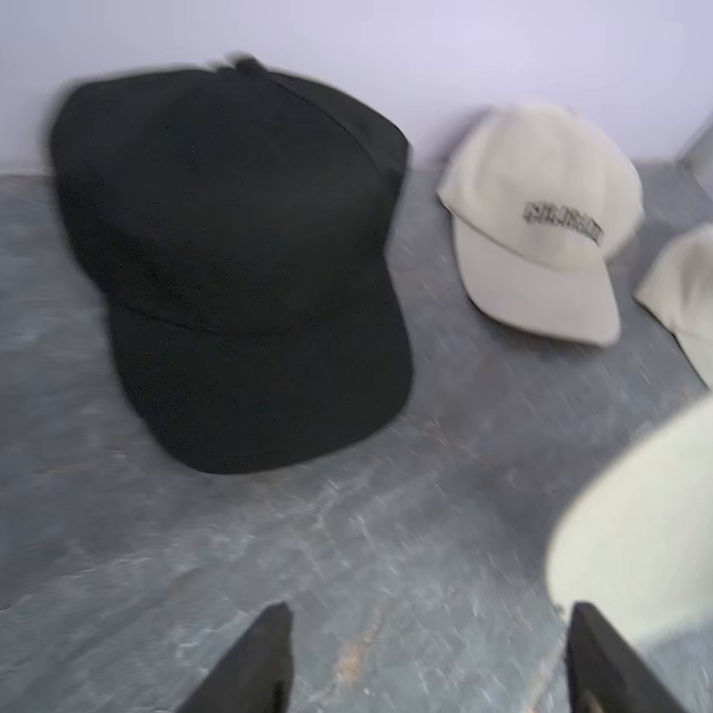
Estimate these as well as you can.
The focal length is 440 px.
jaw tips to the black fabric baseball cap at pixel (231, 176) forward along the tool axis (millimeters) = 190
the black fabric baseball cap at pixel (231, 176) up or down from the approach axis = up
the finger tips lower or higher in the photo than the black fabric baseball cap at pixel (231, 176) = lower
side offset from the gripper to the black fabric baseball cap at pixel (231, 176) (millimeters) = left 100
